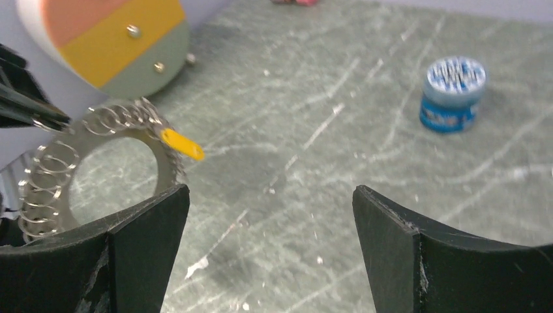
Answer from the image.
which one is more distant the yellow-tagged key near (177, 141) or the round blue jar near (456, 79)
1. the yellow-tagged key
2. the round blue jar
2. the round blue jar
